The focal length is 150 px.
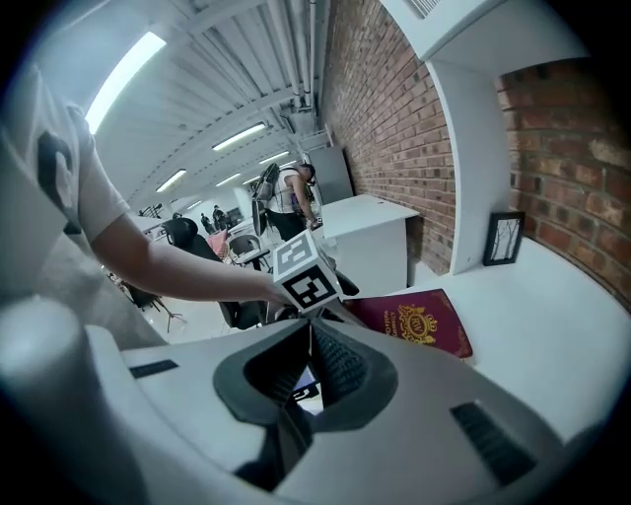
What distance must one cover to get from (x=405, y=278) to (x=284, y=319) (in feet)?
3.50

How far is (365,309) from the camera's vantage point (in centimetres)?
28.6

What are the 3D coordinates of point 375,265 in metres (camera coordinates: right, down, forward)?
(0.416, 0.118, 0.960)

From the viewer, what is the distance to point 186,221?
81.6cm

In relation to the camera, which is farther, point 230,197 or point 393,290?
point 230,197

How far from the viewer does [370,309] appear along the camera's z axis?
0.28 metres

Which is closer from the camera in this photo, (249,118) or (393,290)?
(393,290)

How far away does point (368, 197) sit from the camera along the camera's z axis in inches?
61.77

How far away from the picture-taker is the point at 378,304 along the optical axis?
0.936 ft

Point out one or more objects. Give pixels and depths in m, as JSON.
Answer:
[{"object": "maroon book", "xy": [419, 322], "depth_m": 0.215}]

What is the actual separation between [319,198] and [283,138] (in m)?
2.91

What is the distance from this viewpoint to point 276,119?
9.277 ft

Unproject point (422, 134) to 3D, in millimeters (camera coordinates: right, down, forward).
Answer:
(546, -570, 537)

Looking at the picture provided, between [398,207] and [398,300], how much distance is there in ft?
3.05

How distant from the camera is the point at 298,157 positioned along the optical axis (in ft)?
13.26

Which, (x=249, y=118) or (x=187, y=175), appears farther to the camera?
(x=187, y=175)

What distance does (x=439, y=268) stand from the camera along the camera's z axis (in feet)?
2.44

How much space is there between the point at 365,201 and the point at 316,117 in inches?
114.73
